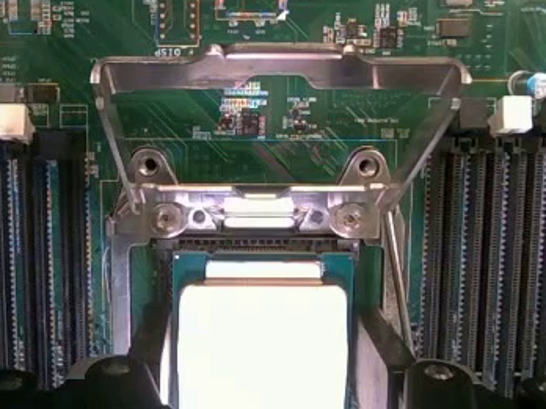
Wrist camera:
Is it more than 76 mm from the camera to the spot at (x=214, y=99)?
[1] Yes
[2] No
1

the depth at the spot at (x=40, y=369)?
[1] 280 mm
[2] 162 mm
[3] 93 mm
2

The spot at (x=531, y=196) — depth?
[1] 344 mm
[2] 161 mm
2

depth of the spot at (x=367, y=32)
[1] 154 mm
[2] 91 mm
[3] 258 mm
1

What is the depth value of the spot at (x=394, y=301)?
[1] 165 mm
[2] 76 mm
[3] 112 mm
1

What's the distance from my viewpoint to the spot at (x=206, y=196)?
[1] 65 mm
[2] 152 mm
[3] 99 mm
2

What's the distance to the spot at (x=0, y=282) from the camera position?
[1] 55 mm
[2] 92 mm
[3] 155 mm
3

what's the real distance the spot at (x=40, y=369) to the spot at (x=367, y=32)
[1] 28 mm
[2] 122 mm
[3] 45 mm
[4] 74 mm
2

